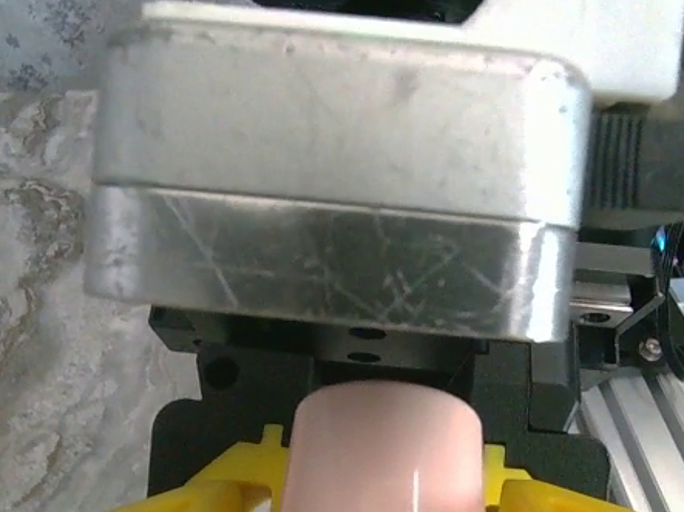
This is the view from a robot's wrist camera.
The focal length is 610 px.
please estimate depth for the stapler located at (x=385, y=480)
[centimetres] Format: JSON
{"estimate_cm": 6.4}
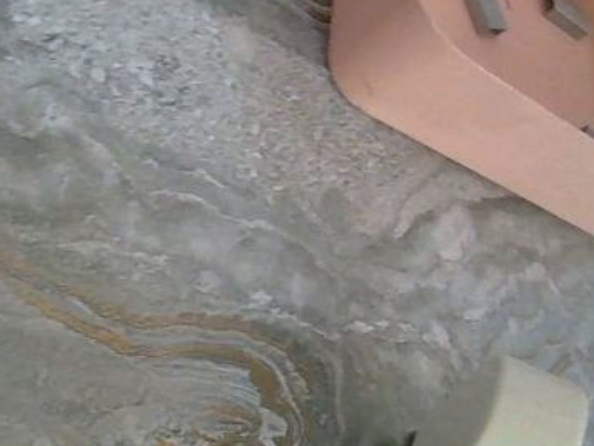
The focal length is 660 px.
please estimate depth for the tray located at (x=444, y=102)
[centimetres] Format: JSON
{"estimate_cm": 19.6}
